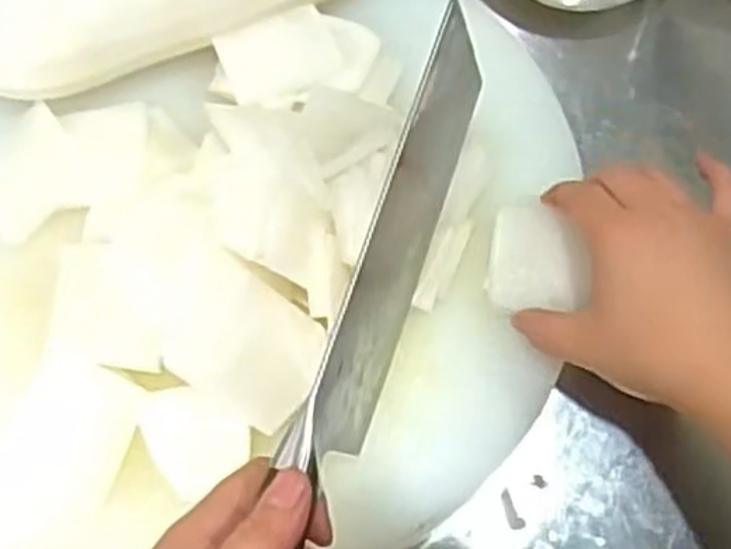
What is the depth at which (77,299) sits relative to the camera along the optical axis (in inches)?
18.56

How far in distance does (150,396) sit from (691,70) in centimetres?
35.6

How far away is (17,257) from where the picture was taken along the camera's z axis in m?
0.49

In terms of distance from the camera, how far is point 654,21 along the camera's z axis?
0.56 meters

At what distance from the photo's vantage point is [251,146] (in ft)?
1.53

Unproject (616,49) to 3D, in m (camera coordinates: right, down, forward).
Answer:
(0.156, -0.140, 0.557)

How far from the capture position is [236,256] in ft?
1.46

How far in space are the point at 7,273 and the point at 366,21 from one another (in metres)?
0.23

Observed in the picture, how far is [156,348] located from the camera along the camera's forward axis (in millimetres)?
456

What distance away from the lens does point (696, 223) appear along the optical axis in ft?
1.34

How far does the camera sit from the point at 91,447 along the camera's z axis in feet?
1.51

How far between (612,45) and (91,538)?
395 millimetres

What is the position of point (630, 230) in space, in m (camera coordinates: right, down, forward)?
(0.118, -0.019, 0.400)

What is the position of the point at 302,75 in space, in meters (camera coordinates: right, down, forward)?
(-0.032, -0.106, 0.494)

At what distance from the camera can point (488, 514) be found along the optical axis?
0.46m

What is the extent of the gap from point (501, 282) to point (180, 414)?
0.17 meters

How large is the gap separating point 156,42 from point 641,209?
257mm

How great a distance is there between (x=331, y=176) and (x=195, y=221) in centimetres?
7.0
